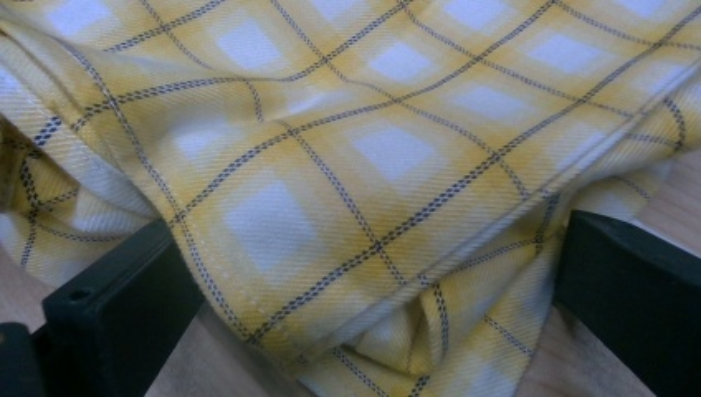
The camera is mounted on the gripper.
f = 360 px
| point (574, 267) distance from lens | 78 mm. |
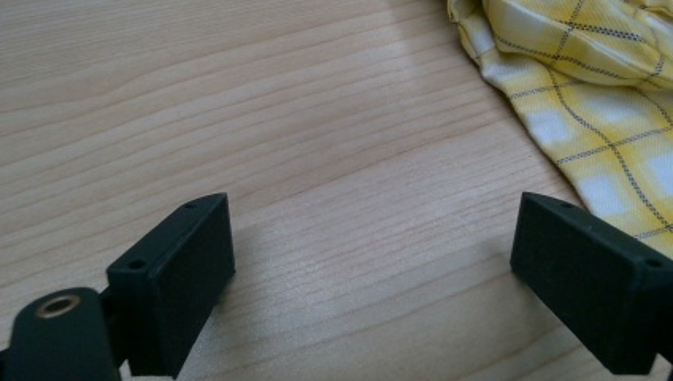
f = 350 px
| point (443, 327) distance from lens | 93 mm. |
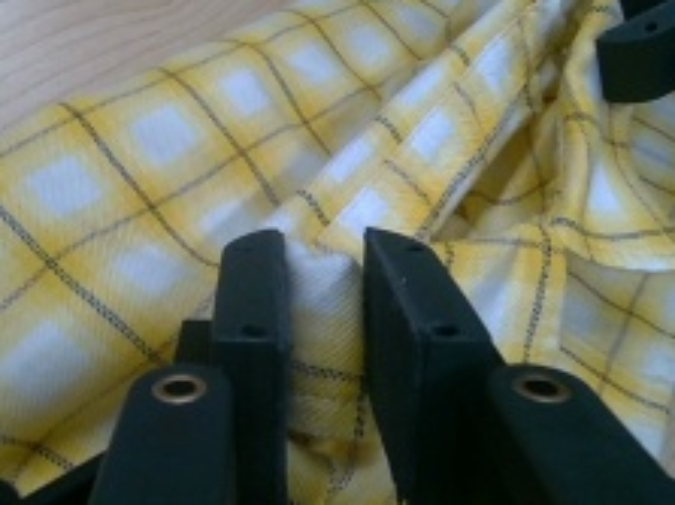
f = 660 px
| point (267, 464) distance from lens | 80 mm. |
